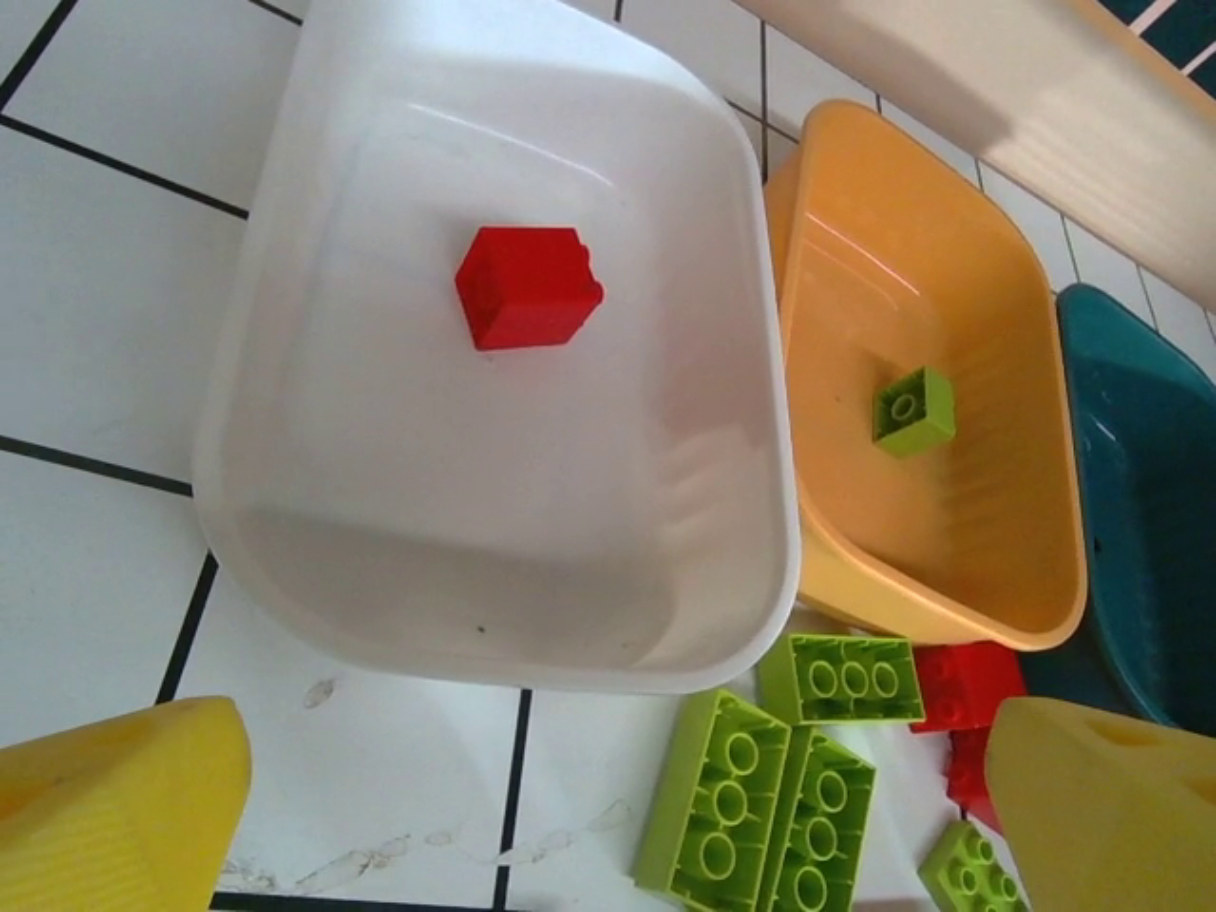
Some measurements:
Operator: In a per-half count of items, which half's total, right or left, does the orange tray at (x=950, y=553) add to?
Robot: right
Operator: If the lime brick at (x=914, y=411) tows the red brick at (x=527, y=287) behind it, which way is the pair heading in the image, left or right?
Robot: right
Operator: Could the gripper sweep through the whole left half of the photo and hit the orange tray at (x=950, y=553)?
Robot: no
Operator: If crop_x is updated from the lime brick at (x=914, y=411)'s center x to the red brick at (x=527, y=287)'s center x, does the crop move toward the left or right?
Robot: left
